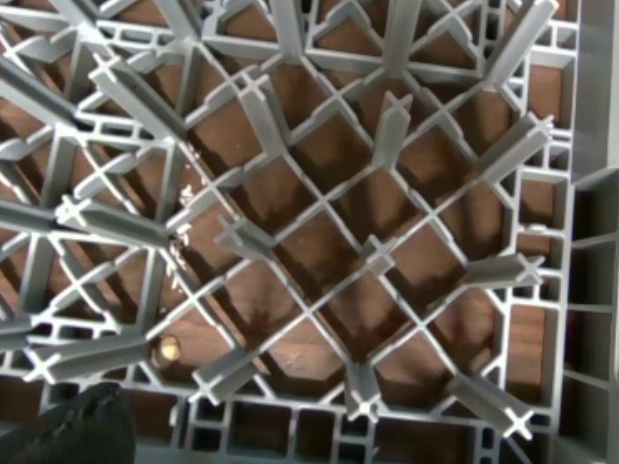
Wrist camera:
depth reading for pixel (160, 25) ... 29.2 cm.
pixel (132, 386) camera distance ... 26.5 cm.
pixel (59, 210) camera depth ... 27.9 cm.
measured depth of pixel (278, 140) ... 25.6 cm.
